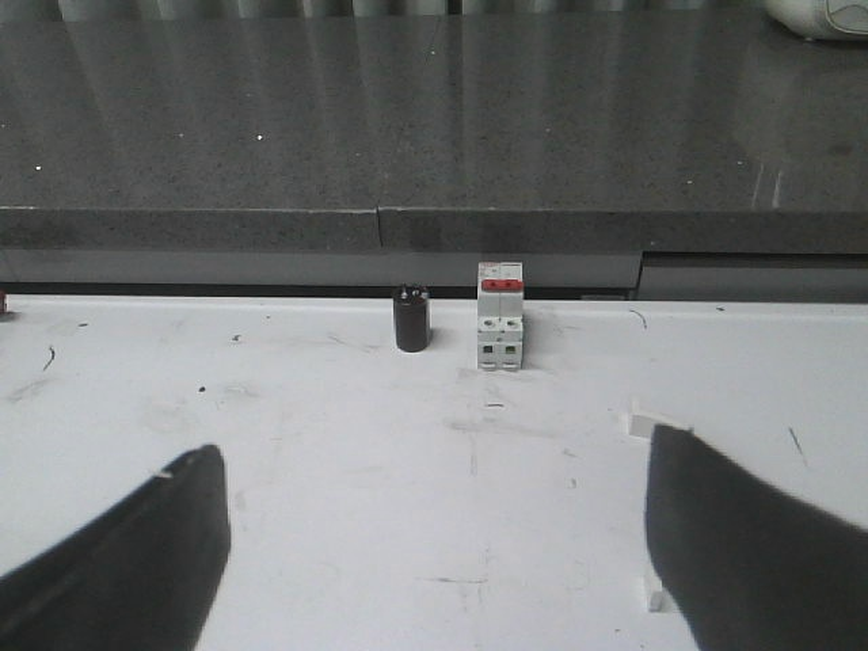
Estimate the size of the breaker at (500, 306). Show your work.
Physical span ~ 8.6 cm
Opposite edges: (500, 262), (500, 368)
Apparent span = 368 - 262 = 106 px
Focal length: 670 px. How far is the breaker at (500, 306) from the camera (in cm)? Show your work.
Depth = focal length * physical span / apparent span = 670 * 8.6 / 106 = 54.4 cm
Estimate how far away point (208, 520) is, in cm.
10.5
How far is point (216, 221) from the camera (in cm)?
58.1
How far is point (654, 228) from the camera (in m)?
0.551
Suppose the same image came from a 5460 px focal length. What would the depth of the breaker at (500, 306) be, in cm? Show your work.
Depth = focal length * physical span / apparent span = 5460 * 8.6 / 106 = 443.0 cm
